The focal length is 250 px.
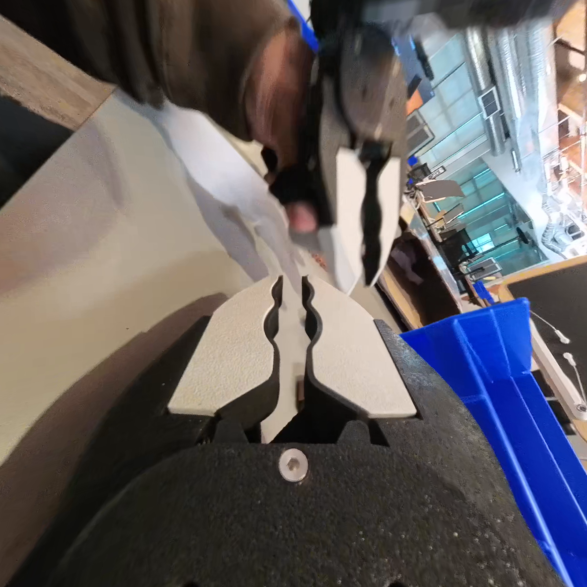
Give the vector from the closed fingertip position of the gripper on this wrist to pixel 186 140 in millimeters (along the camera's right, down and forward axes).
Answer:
(-94, -127, 74)

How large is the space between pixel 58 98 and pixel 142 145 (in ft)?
4.763

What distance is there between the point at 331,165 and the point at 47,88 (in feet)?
5.242

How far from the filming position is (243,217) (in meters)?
0.231

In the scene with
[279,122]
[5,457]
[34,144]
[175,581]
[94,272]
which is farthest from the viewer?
[34,144]

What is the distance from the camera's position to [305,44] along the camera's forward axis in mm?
152

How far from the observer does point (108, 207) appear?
14.1cm

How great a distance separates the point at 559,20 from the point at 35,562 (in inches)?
266.13

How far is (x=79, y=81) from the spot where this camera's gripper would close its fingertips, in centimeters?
175.0

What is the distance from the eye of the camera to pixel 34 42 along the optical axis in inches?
42.42

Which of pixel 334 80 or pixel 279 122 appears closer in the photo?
pixel 334 80

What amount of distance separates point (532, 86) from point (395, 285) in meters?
6.304

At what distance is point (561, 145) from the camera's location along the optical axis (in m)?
4.702

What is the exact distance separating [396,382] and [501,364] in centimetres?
34.6

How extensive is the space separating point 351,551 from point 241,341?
2.28 inches

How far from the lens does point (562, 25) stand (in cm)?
351.3

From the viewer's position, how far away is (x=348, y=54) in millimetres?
126

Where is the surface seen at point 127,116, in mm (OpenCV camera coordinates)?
(-122, -130, 181)

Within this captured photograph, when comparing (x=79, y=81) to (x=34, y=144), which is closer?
(x=34, y=144)

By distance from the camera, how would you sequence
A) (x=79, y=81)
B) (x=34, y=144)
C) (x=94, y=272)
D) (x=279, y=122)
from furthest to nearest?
(x=79, y=81) > (x=34, y=144) > (x=279, y=122) > (x=94, y=272)

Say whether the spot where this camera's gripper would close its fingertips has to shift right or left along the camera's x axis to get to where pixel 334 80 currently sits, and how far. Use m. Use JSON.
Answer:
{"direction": "right", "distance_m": 0.022}

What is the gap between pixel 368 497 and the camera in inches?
1.80

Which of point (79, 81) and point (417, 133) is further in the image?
point (417, 133)

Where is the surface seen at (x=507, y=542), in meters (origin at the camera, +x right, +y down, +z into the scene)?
(0.038, 0.044, 0.044)

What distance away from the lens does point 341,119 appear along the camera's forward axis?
0.137m

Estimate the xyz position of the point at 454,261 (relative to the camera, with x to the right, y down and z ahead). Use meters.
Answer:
(2.432, -0.477, 3.714)

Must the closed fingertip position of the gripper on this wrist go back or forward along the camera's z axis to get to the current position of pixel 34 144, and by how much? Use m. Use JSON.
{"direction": "forward", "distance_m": 0.062}
